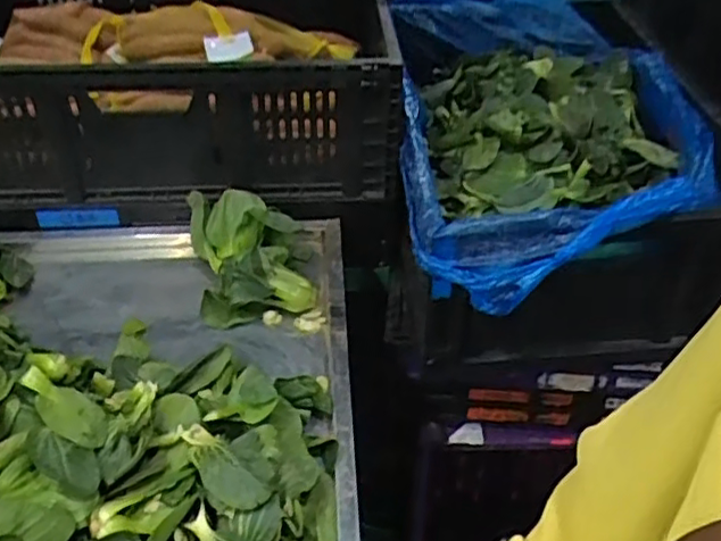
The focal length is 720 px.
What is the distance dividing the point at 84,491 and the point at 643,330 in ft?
2.06

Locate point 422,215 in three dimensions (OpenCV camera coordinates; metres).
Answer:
(0.065, -0.058, 0.754)

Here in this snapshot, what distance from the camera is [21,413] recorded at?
1.950 feet

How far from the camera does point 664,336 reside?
85.8 cm

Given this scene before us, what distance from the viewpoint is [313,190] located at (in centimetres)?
90.2

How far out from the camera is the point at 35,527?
52.7 centimetres

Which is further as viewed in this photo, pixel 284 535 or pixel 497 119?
pixel 497 119

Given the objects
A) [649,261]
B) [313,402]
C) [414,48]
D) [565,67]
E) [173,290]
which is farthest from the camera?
[414,48]

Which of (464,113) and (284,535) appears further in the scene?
(464,113)

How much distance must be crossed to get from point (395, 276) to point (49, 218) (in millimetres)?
445

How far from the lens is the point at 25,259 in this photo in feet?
2.89

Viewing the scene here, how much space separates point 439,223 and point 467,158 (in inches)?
7.40

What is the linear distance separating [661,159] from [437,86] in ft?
1.05

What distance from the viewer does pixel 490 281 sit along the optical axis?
705 millimetres

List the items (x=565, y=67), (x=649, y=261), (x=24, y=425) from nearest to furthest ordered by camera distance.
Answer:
(x=24, y=425)
(x=649, y=261)
(x=565, y=67)

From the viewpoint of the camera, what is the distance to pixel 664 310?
83.4 cm

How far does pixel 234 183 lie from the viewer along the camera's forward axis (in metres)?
0.90

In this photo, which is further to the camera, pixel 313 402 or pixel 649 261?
pixel 649 261

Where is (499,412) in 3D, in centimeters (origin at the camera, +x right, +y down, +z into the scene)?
(19.0, 19.3, 98.1)

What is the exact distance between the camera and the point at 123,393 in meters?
0.69

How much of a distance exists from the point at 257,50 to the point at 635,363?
61.5cm

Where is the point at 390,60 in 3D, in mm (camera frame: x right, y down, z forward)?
(33, -231, 793)

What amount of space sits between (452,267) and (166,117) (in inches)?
14.83
